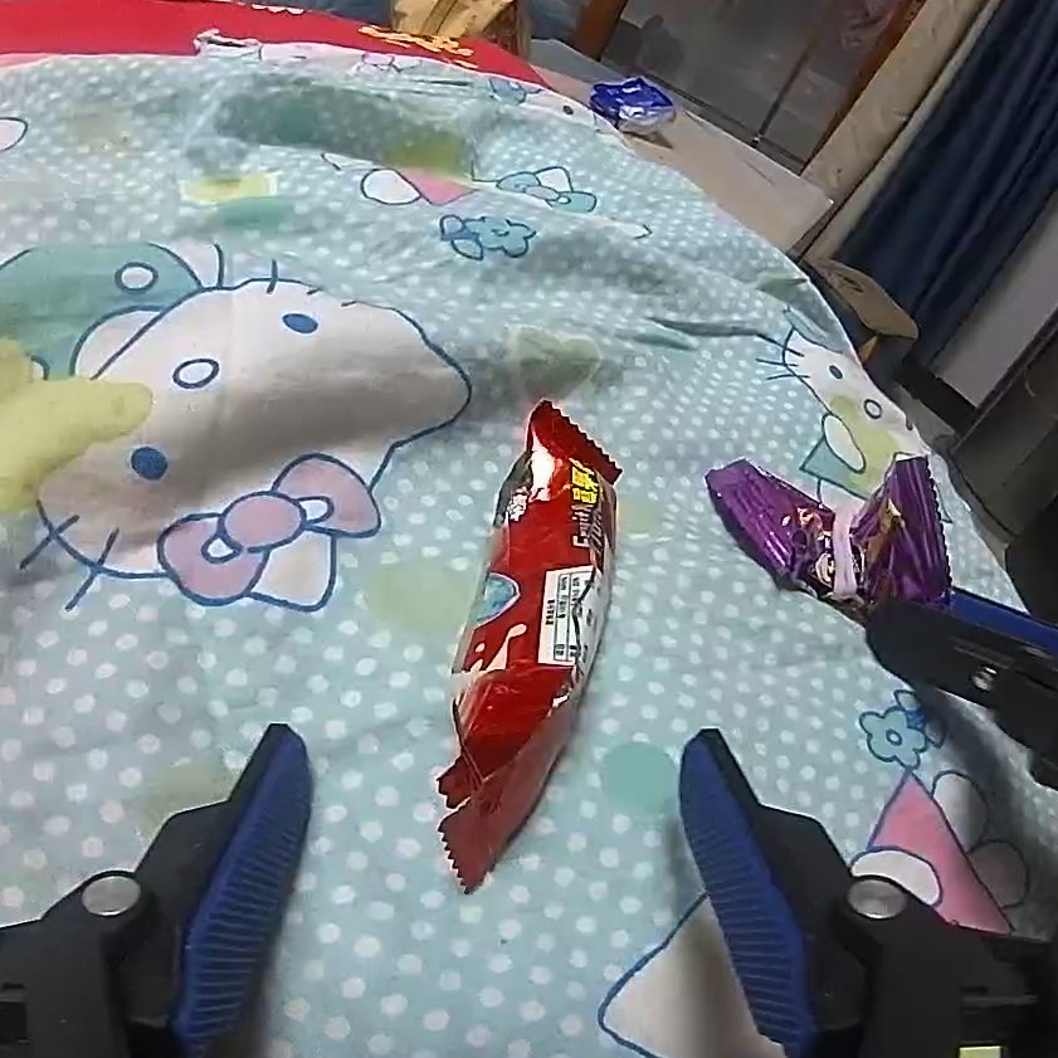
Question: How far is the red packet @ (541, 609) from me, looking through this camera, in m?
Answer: 0.139

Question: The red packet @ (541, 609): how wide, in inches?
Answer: 0.9

